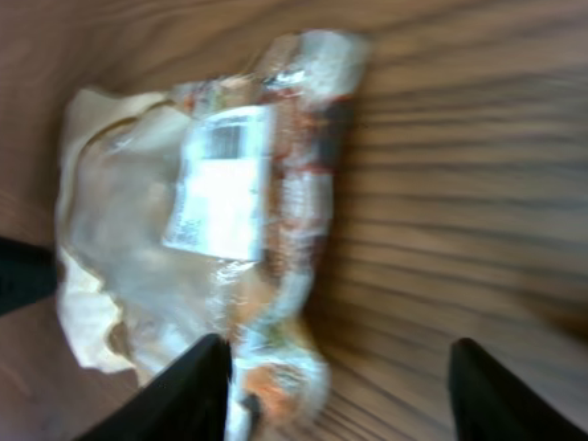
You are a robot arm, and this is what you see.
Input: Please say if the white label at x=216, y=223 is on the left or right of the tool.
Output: Left
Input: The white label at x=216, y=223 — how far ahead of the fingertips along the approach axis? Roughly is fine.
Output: 5 centimeters
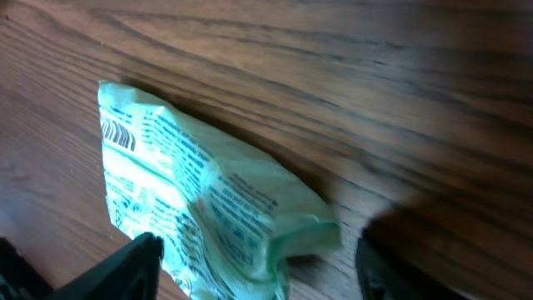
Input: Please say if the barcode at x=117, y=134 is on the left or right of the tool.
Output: Left
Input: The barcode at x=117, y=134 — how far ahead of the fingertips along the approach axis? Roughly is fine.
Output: 4 centimeters
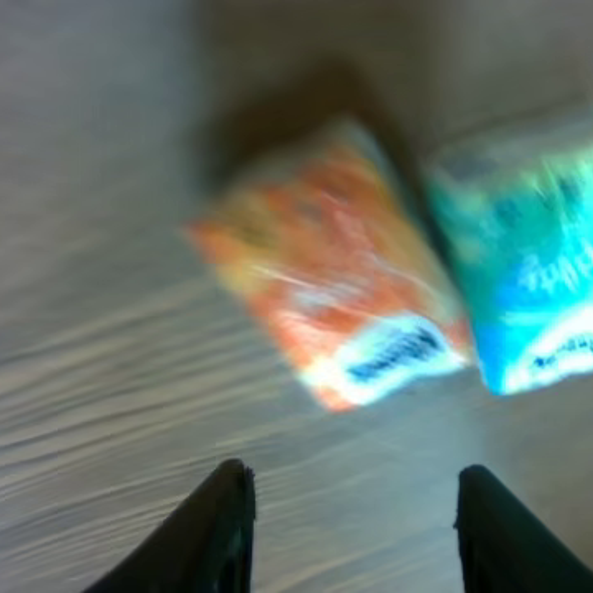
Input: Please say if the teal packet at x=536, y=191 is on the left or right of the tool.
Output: Right
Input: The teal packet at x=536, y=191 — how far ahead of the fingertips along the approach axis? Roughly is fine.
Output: 6 centimeters
